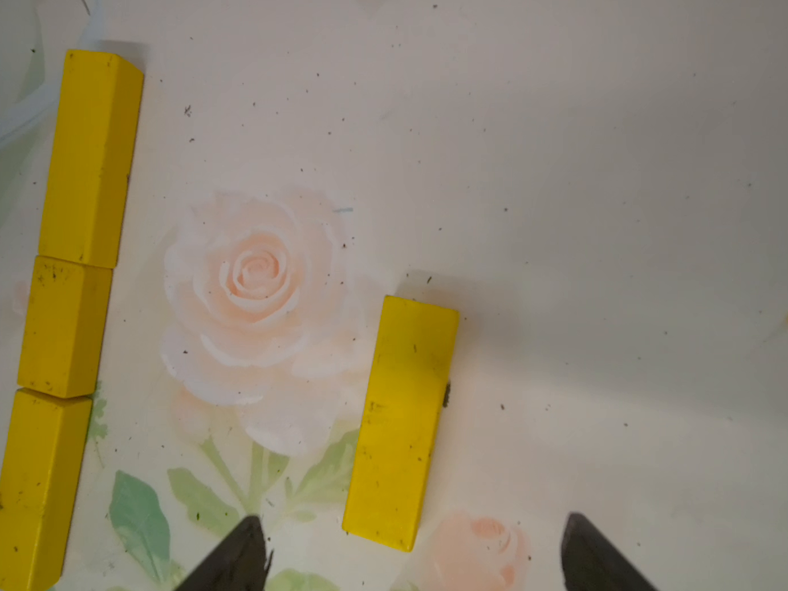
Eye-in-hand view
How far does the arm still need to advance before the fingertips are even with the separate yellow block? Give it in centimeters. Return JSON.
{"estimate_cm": 5.8}
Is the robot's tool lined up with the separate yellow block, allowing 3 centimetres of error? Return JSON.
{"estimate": true}
